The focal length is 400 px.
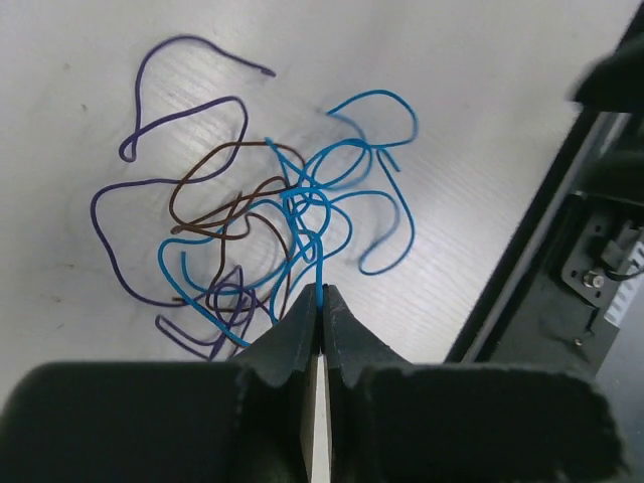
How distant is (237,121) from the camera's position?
191 millimetres

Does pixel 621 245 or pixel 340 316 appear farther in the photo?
pixel 621 245

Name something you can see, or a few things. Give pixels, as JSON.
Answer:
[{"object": "purple cable", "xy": [95, 220]}, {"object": "brown cable", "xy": [191, 171]}, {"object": "blue cable", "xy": [387, 181]}]

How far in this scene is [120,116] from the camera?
17.1 centimetres

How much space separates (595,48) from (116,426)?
0.357 meters

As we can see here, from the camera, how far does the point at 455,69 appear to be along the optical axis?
23.5 cm

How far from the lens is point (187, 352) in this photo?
204 millimetres

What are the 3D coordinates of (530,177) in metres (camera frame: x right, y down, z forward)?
(0.146, -0.050, 0.277)

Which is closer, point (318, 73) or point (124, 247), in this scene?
point (124, 247)

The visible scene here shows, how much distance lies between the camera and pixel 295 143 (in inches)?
8.06

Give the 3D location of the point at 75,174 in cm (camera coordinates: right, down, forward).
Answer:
(-10.7, -3.2, 16.9)

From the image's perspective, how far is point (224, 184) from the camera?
195 mm

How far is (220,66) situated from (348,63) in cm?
6.7

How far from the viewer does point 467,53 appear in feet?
0.773

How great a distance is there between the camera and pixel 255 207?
0.666 ft

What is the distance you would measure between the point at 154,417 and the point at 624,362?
45.9 centimetres

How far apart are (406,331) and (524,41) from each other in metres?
0.202

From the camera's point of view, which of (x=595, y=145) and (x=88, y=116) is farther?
(x=595, y=145)
